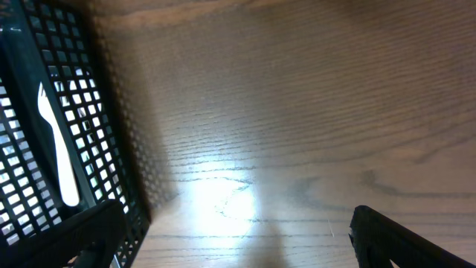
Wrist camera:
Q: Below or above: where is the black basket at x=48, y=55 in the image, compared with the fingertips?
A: above
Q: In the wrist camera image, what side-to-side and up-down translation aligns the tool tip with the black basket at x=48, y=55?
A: 5.8 in to the left and 1.9 in up
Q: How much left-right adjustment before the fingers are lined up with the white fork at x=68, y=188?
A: 8.0 in to the left
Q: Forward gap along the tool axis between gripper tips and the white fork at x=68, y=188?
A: 6.4 in
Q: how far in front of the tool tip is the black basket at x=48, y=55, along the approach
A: 4.8 in
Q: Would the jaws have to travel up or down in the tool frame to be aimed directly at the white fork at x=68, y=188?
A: down
